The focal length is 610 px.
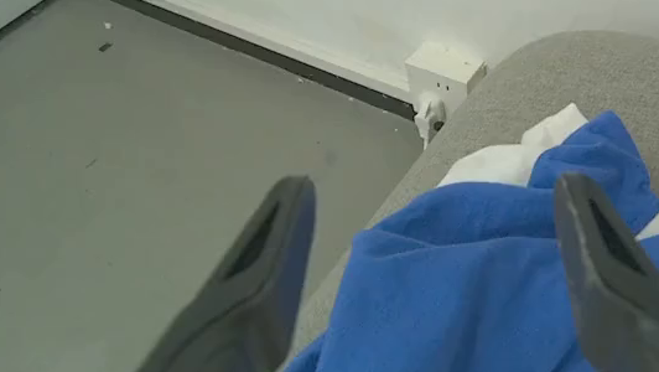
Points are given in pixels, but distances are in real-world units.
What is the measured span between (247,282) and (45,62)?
4.247ft

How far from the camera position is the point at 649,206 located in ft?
0.940

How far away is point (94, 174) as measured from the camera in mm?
1014

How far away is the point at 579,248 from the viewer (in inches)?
3.34

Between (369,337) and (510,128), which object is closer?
(369,337)

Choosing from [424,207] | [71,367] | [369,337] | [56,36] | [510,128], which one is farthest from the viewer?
[56,36]

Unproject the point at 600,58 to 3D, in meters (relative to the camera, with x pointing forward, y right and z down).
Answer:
(0.412, 0.193, -0.090)

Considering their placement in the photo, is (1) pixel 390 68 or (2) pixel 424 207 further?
(1) pixel 390 68

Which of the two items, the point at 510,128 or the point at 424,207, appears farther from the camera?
the point at 510,128

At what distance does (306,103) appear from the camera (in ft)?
3.215

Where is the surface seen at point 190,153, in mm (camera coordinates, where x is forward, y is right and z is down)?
(984, -205, -52)

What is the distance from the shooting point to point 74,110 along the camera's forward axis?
44.29 inches

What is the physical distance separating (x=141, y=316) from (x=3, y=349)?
0.578ft

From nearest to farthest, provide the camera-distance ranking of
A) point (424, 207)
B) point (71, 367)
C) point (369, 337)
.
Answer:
point (369, 337)
point (424, 207)
point (71, 367)

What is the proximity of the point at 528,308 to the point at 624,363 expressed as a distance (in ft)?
0.624

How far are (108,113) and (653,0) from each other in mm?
884

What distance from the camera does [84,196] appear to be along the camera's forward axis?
98.9 cm

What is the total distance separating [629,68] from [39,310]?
0.783 meters

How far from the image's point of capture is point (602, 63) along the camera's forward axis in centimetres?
40.6

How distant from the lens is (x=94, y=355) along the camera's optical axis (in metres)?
0.816

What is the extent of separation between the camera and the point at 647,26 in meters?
0.523

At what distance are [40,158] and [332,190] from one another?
505 mm

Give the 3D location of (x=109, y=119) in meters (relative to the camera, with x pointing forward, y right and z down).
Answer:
(1.087, -0.354, -0.113)
